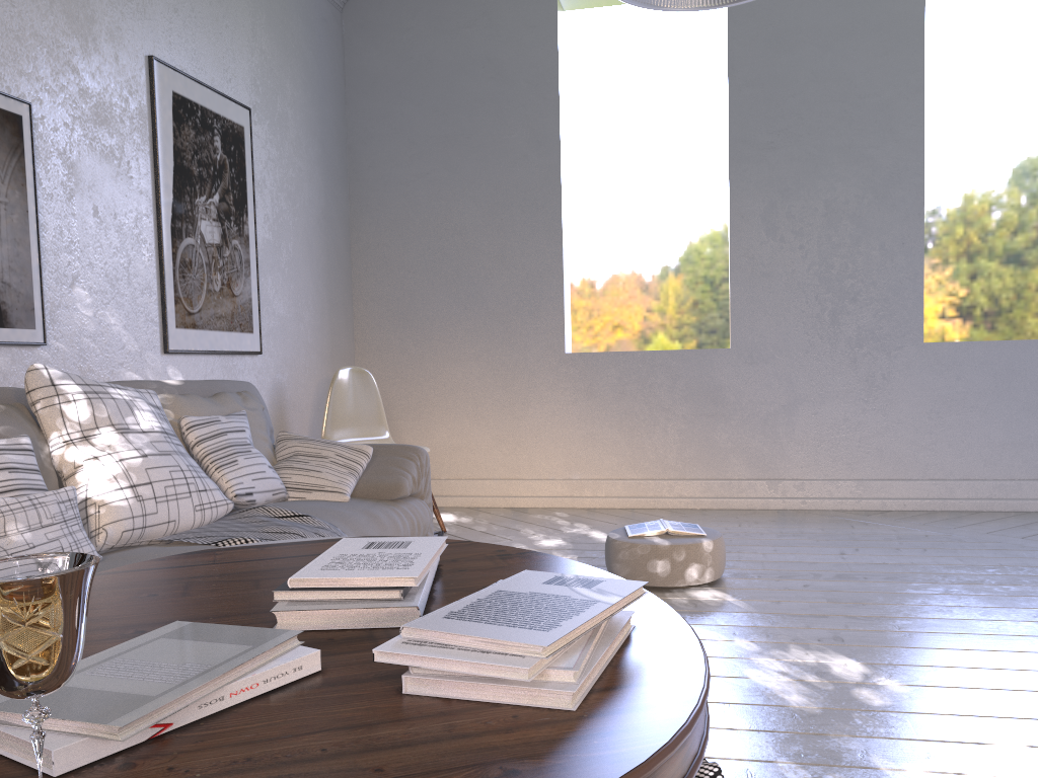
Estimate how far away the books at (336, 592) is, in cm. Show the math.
Opposite edges: (273, 592), (409, 592)
Physical size ~ 15.7 cm
Size in pixels = 409 - 273 = 136 px
Focal length ~ 900 px
Depth = focal length * physical size / size in pixels = 900 * 15.7 / 136 = 103.9 cm
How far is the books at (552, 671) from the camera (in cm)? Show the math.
Opposite edges: (410, 670), (629, 615)
Physical size ~ 20.0 cm
Size in pixels = sqrt((629 - 410)**2 + (670 - 615)**2) = 226 px
Depth = focal length * physical size / size in pixels = 900 * 20.0 / 226 = 79.6 cm
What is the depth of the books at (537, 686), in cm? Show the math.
Opposite edges: (402, 690), (632, 629)
Physical size ~ 20.9 cm
Size in pixels = sqrt((632 - 402)**2 + (690 - 629)**2) = 238 px
Depth = focal length * physical size / size in pixels = 900 * 20.9 / 238 = 79.0 cm
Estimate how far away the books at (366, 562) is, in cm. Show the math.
Opposite edges: (288, 584), (445, 538)
Physical size ~ 18.7 cm
Size in pixels = sqrt((445 - 288)**2 + (584 - 538)**2) = 164 px
Depth = focal length * physical size / size in pixels = 900 * 18.7 / 164 = 102.6 cm
